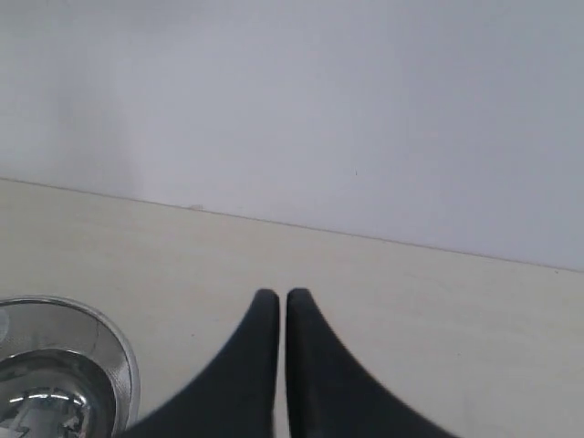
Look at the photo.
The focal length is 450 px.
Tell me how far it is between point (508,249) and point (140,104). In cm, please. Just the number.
50.4
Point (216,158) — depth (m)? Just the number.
0.578
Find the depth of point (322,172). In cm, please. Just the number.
56.5
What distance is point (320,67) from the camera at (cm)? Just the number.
48.1
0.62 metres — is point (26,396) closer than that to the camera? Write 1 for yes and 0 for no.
1
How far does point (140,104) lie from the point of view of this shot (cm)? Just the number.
54.7
